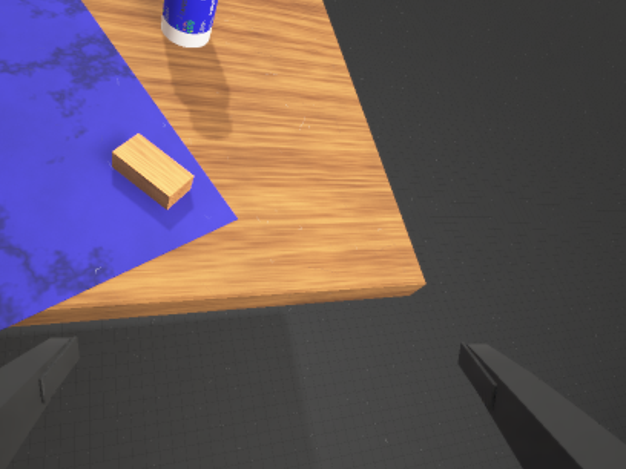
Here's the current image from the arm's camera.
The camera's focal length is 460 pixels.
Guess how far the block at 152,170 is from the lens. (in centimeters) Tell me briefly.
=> The block at 152,170 lies at roughly 31.9 cm from the camera.
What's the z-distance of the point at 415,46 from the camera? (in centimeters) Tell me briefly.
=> In camera coordinates, the point at 415,46 has a depth of 218.2 cm.
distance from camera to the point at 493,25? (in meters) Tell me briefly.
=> Seen from the camera, the point at 493,25 lies at a depth of 2.580 m.
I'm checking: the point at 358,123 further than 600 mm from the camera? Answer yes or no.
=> No.
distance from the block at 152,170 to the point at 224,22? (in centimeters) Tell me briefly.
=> From the block at 152,170 to the point at 224,22 it is 22.0 cm.
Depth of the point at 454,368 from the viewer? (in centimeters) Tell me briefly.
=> The distance between the lens and the point at 454,368 is 137.7 cm.
